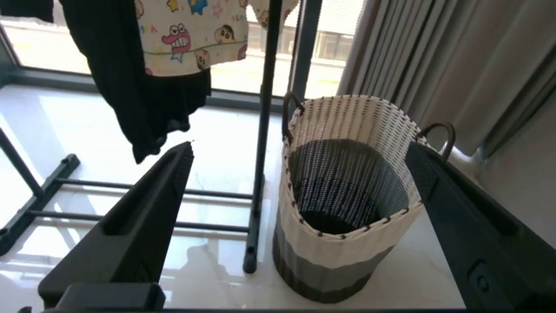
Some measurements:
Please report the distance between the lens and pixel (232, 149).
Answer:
That's 1322 mm.
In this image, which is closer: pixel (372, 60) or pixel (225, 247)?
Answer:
Pixel (225, 247) is closer to the camera.
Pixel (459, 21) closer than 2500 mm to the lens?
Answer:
Yes.
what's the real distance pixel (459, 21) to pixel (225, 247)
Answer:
About 1343 mm apart.
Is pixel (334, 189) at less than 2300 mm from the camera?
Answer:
Yes.
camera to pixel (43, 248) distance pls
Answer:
Depth: 839 mm.
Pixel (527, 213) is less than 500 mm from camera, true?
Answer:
No.
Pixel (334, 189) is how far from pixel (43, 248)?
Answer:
973 mm or so.
